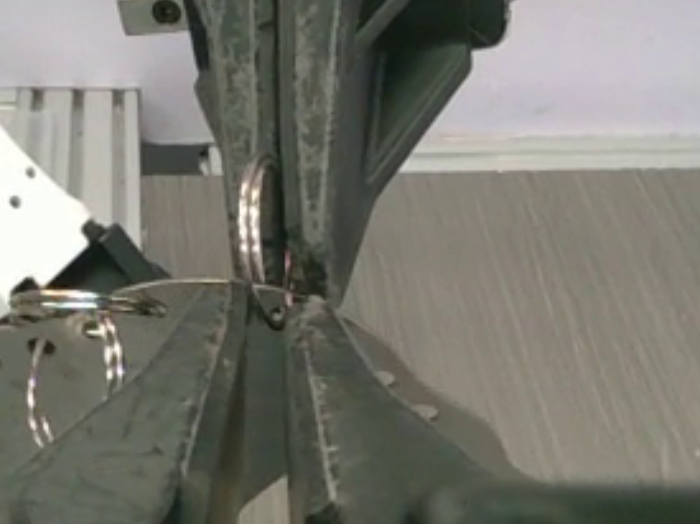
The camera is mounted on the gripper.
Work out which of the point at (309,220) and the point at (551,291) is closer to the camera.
the point at (309,220)
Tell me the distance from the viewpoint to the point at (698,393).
around 27.2 inches
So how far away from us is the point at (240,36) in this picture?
around 6.0 inches
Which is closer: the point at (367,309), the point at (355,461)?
the point at (355,461)
